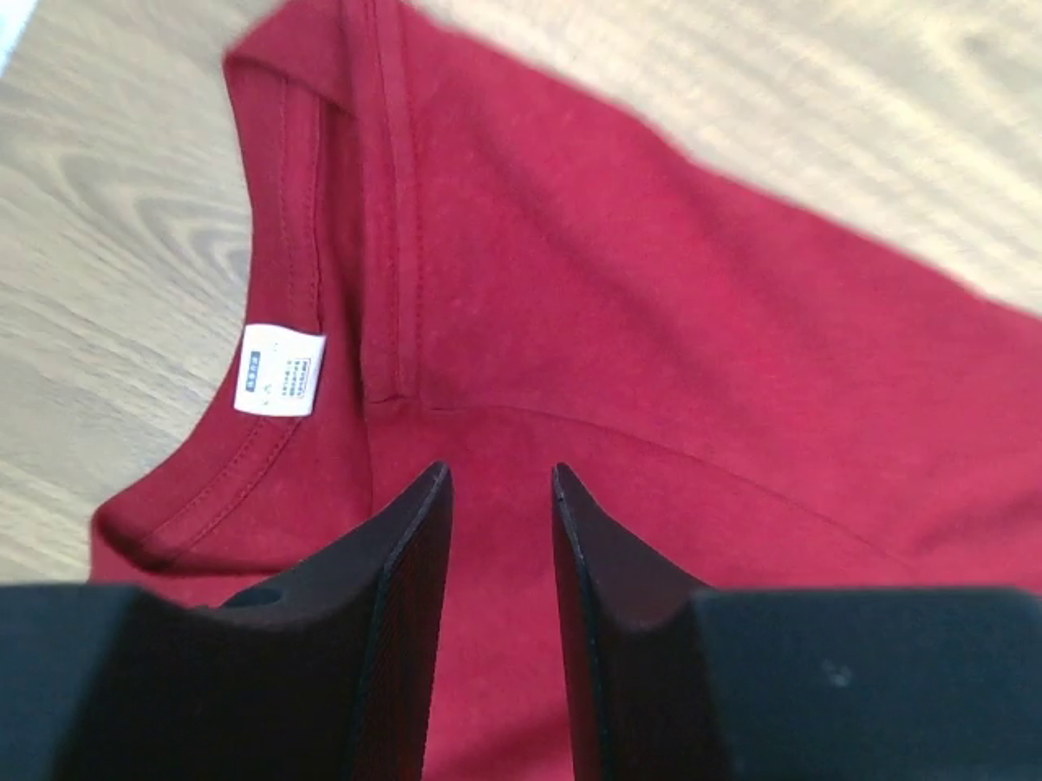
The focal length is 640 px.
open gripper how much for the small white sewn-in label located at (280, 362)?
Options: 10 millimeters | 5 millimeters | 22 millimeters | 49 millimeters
22 millimeters

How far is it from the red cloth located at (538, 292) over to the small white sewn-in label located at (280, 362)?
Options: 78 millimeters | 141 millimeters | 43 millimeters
78 millimeters

